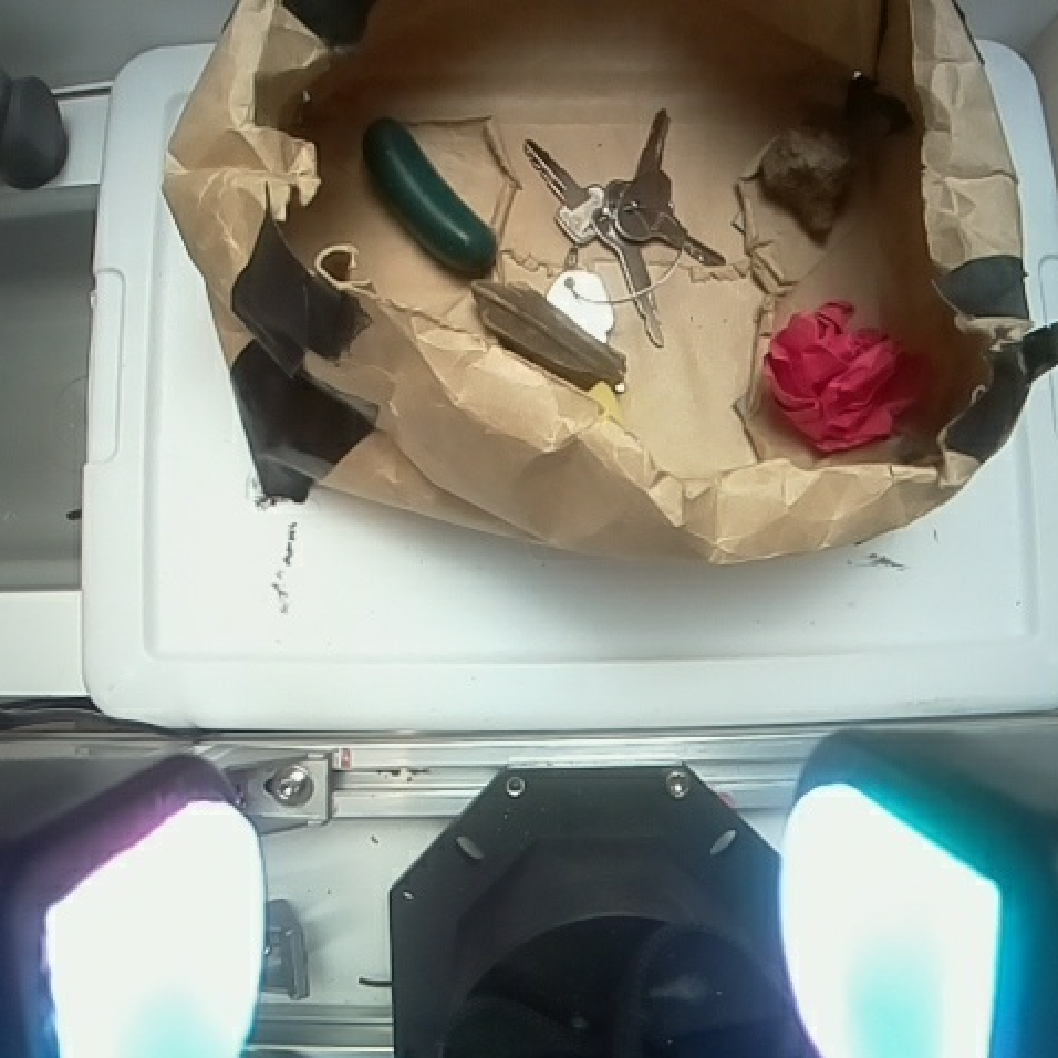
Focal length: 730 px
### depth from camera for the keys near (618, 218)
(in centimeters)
Approximately 29.6 centimeters.

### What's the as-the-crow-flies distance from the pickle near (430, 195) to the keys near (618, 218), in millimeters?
Approximately 78 millimeters.

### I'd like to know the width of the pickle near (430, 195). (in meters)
Approximately 0.023 meters.

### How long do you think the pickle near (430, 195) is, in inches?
Approximately 3.0 inches.

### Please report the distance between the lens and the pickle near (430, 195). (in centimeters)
Approximately 27.8 centimeters.

